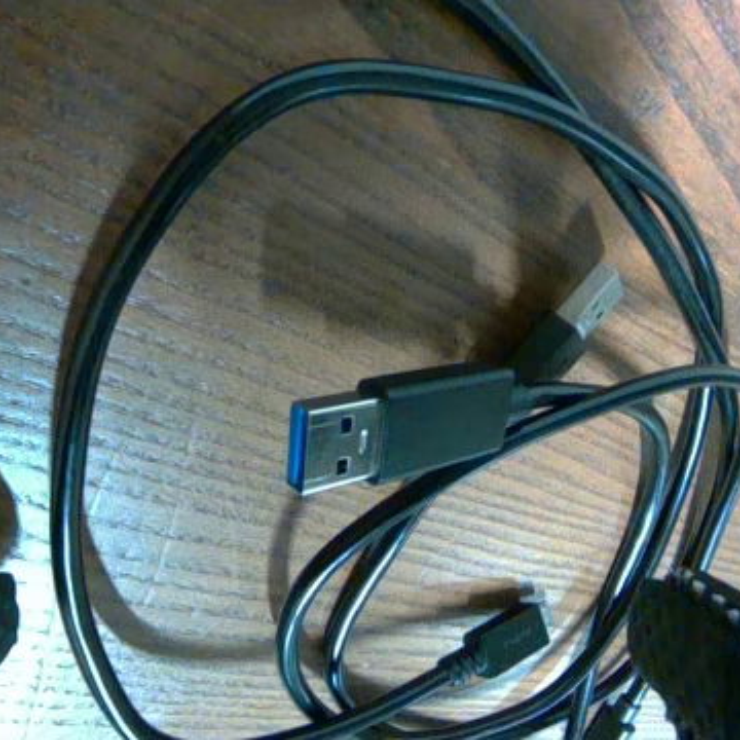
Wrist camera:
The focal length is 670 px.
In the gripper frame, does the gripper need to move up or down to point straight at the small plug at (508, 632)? down
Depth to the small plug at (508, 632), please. around 6.1 inches
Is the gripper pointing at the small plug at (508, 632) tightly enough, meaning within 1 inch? nope
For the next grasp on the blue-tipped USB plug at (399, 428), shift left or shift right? right
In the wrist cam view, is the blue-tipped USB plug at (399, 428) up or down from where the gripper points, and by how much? up: 0.9 inches
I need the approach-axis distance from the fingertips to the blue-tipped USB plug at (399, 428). around 0.4 inches
